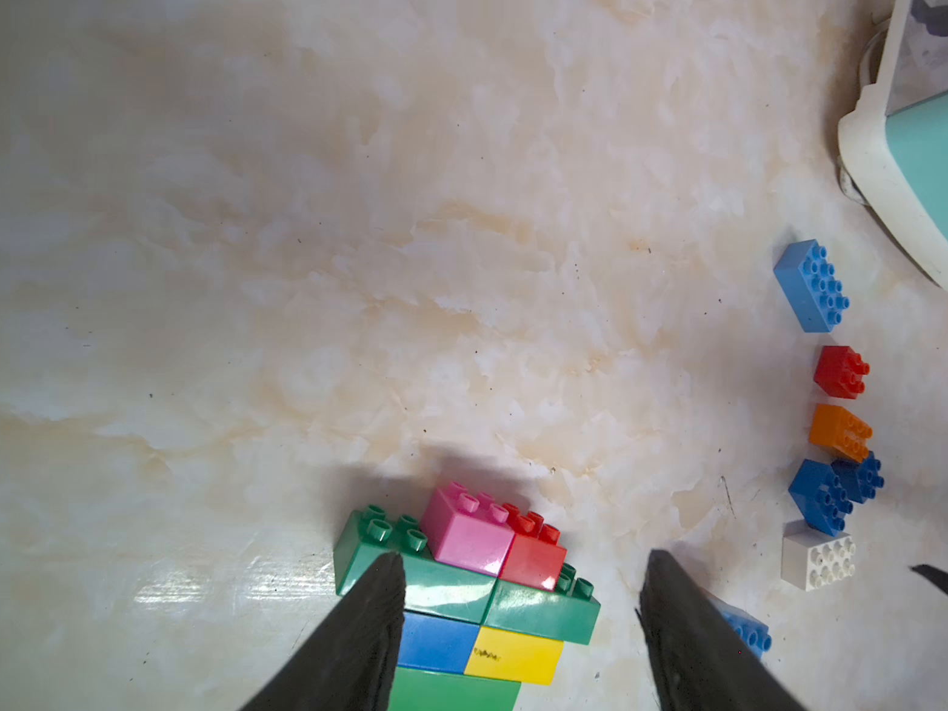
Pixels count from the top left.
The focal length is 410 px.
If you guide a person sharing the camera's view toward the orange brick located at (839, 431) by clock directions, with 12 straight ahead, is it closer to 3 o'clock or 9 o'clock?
3 o'clock
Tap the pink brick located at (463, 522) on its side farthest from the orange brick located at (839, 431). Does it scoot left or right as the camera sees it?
right
